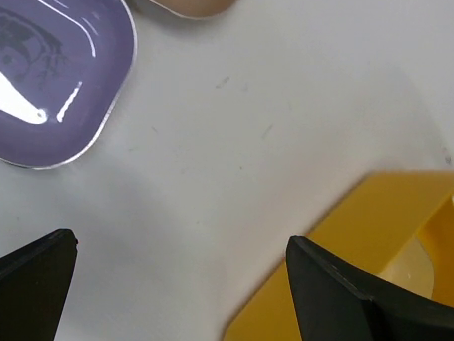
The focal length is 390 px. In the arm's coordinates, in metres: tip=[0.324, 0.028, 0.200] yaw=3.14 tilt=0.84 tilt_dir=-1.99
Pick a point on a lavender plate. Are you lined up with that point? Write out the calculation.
Lavender plate: pixel (5, 50)
Where the gripper would land if lowered vertically: (94, 187)
Offset right in the picture ~ -0.061 m
Offset up in the picture ~ 0.103 m
Picture right, in the arm's axes = (cos(yaw), sin(yaw)) = (cos(3.14), sin(3.14)) = (-1.000, 0.002)
Picture up, in the arm's axes = (-sin(yaw), cos(yaw)) = (-0.002, -1.000)
Move = offset right * picture right + offset up * picture up = -0.061 * (-1.000, 0.002) + 0.103 * (-0.002, -1.000) = (0.061, -0.103) m
Goal = tip + move = (0.324, 0.028) + (0.061, -0.103) = (0.385, -0.075) m
Distance to move = sqrt(0.061**2 + (-0.103)**2) = 0.120 m
Lined up (within 0.02 m)? 0.120 >= 0.02, so no
